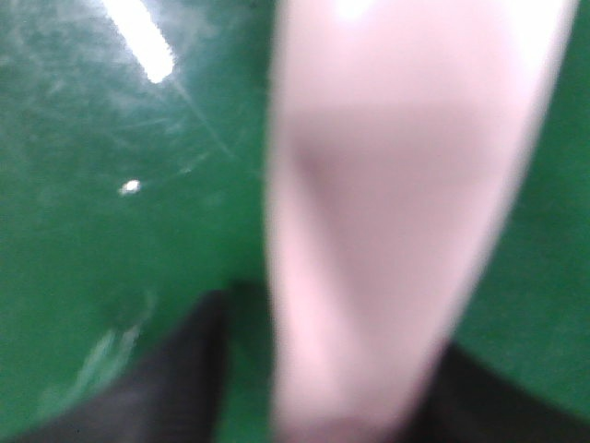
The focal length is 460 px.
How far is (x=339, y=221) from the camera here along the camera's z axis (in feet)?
0.291

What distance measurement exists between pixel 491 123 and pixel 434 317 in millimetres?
53

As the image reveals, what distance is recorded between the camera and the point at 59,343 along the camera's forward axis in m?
0.153

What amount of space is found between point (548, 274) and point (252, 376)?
10.2 cm

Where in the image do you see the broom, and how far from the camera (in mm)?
(395, 203), 83 mm

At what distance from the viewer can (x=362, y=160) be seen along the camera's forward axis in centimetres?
8.5

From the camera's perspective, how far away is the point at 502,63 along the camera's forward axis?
0.083 metres

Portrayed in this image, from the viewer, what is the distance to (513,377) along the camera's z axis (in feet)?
0.524

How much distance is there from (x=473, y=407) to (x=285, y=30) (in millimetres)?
87

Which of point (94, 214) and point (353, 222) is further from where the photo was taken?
point (94, 214)

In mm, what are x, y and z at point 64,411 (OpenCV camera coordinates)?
(-32, 29, 64)

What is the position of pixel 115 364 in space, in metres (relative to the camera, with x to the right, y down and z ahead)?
(-0.061, 0.054, 0.155)

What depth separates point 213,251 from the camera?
0.144 metres

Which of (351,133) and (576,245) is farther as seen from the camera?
(576,245)

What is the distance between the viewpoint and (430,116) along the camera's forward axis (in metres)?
0.077

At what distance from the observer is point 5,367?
0.155 metres

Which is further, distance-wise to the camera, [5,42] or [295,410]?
[5,42]
